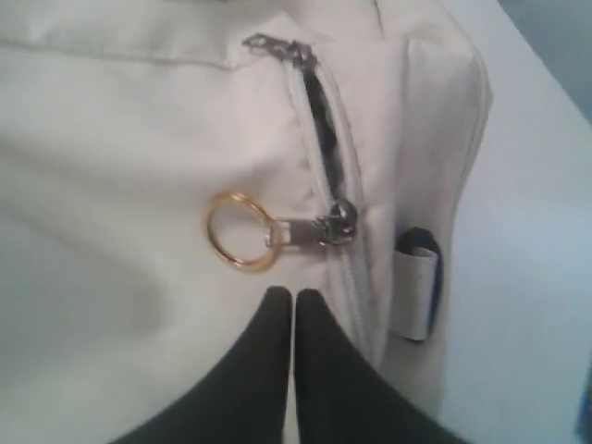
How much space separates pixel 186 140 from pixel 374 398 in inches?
5.55

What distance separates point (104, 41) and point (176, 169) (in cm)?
6.4

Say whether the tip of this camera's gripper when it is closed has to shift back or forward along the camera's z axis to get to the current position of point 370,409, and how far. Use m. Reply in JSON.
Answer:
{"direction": "back", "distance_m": 0.052}

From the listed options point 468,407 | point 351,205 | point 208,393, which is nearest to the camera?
point 208,393

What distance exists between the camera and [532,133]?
463 millimetres

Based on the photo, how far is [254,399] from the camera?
69mm

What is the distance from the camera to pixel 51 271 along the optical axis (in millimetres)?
167

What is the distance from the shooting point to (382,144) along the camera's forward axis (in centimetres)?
15.9

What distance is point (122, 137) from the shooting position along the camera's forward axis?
0.591 feet

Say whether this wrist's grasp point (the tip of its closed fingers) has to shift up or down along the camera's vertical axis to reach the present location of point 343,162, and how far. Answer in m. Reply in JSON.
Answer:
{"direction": "up", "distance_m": 0.046}

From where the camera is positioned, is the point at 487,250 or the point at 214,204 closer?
the point at 214,204

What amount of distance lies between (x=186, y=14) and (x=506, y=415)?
0.425 meters

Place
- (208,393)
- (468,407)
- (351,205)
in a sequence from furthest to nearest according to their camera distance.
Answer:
1. (468,407)
2. (351,205)
3. (208,393)

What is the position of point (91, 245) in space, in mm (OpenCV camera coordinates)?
(-77, 16, 175)

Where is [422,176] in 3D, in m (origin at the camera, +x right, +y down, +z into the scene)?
(0.051, -0.011, 0.183)

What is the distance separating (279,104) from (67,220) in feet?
0.300

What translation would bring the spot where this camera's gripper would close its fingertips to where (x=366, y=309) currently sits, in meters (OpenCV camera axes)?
(0.025, 0.005, 0.038)

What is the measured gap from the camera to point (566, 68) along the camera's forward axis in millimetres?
541

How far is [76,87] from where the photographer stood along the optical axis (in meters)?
0.182

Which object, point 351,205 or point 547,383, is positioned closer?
point 351,205

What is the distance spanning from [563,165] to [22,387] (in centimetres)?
50.9

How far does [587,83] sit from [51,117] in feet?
1.930

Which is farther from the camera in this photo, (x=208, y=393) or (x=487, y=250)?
(x=487, y=250)

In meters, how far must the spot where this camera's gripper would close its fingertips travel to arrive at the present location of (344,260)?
0.040

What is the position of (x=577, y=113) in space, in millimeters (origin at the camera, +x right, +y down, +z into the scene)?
(308, -98, 502)

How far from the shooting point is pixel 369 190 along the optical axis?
0.519 ft

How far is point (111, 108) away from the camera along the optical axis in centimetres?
18.5
